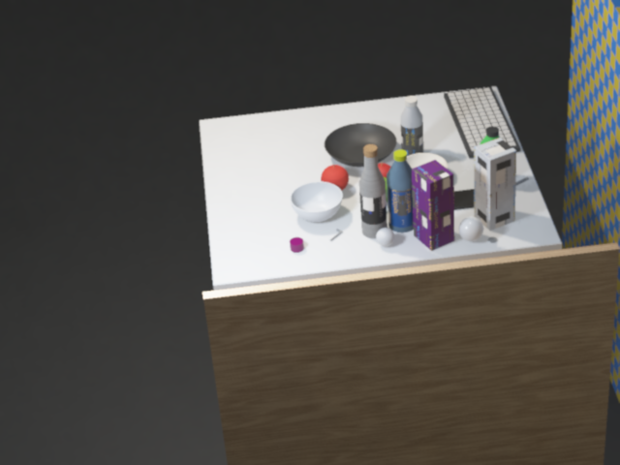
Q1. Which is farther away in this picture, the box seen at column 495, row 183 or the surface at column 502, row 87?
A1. The surface at column 502, row 87.

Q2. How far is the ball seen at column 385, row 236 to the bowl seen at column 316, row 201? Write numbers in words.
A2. Twenty-five centimetres.

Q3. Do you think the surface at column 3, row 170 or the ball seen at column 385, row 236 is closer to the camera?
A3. The ball seen at column 385, row 236.

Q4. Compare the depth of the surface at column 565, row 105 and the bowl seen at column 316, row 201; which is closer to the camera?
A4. The bowl seen at column 316, row 201.

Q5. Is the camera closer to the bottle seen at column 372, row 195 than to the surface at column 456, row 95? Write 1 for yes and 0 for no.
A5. 1

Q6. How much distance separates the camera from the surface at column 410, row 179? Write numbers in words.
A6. Three hundred twenty-six centimetres.

